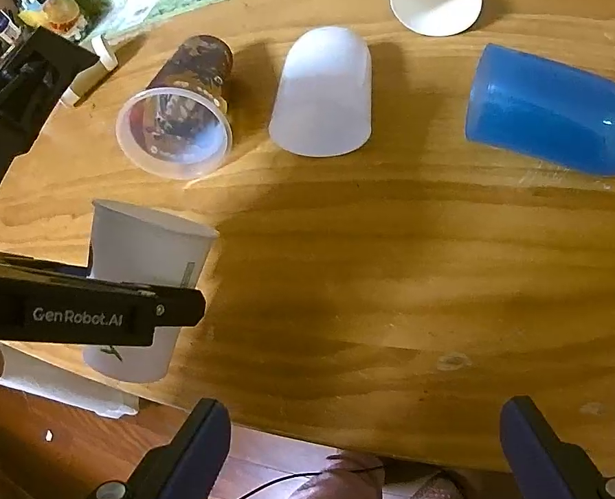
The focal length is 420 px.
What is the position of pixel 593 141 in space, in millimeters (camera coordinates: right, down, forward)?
(157, -66, 195)

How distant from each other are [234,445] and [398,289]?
0.94 meters

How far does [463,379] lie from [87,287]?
189mm

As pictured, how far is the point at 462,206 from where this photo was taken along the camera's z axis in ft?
0.83

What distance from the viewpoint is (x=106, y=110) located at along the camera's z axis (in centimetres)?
44.8

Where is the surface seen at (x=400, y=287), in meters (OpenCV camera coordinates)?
(0.055, 0.023, 0.246)

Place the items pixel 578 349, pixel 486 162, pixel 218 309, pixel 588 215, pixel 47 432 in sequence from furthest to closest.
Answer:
1. pixel 47 432
2. pixel 218 309
3. pixel 486 162
4. pixel 588 215
5. pixel 578 349

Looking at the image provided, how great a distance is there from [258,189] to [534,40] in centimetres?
25.8

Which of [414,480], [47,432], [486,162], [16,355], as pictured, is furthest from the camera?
[47,432]

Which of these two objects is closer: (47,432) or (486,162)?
(486,162)

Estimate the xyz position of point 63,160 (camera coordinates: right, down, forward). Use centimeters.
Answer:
(-29.5, -11.1, 44.2)

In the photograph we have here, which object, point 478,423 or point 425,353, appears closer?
point 478,423

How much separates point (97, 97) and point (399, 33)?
37.3 cm

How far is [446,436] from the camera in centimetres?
20.4

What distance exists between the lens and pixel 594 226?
0.22m

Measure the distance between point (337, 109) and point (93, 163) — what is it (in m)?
0.29

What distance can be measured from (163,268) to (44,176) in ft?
1.25

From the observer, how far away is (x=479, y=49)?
30.0 cm

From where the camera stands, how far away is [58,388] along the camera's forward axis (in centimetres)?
83.3

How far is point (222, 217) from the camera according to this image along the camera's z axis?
31.3 cm

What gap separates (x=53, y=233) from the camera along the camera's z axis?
0.39m

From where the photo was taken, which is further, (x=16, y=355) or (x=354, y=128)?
(x=16, y=355)

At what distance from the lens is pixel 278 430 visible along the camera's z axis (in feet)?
0.78
